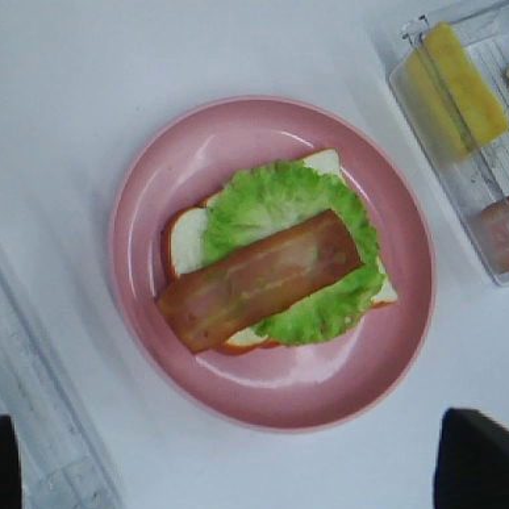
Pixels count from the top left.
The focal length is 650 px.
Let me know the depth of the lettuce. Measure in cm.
39.6cm.
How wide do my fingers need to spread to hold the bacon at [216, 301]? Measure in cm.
4.2cm.
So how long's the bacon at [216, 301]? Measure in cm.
12.2cm.
